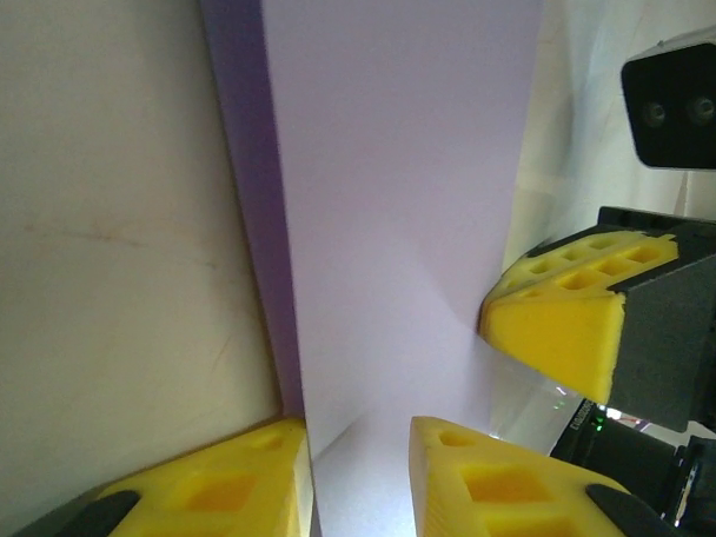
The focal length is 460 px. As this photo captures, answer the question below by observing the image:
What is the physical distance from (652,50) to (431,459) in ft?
0.528

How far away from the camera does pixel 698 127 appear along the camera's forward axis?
0.495ft

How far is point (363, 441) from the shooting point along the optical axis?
0.121m

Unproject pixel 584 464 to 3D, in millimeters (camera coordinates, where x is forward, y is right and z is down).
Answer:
(348, 171, 148)

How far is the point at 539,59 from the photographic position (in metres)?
0.140

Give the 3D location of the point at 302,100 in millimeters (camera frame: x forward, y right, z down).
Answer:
(75, -9, -27)

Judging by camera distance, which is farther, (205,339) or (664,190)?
(664,190)

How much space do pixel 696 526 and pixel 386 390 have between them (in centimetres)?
29.9

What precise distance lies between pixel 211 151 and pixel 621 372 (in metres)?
0.125

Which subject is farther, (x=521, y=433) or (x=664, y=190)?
(x=664, y=190)

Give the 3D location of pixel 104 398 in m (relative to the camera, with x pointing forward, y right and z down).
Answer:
(0.065, -0.036, 0.018)

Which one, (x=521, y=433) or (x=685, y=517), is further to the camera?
(x=685, y=517)

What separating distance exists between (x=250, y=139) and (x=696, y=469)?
38.3 centimetres

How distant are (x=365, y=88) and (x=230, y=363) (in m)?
0.056

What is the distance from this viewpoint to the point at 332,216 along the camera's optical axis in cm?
8.9

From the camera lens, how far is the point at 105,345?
6.3cm

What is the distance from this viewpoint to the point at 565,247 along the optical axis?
166mm

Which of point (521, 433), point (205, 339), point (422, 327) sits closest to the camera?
point (205, 339)

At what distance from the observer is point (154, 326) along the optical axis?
0.068 m

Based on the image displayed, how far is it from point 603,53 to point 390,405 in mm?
162

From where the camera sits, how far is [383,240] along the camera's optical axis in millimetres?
104

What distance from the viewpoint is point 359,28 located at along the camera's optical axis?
3.18 inches

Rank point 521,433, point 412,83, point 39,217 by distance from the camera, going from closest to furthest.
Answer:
point 39,217, point 412,83, point 521,433
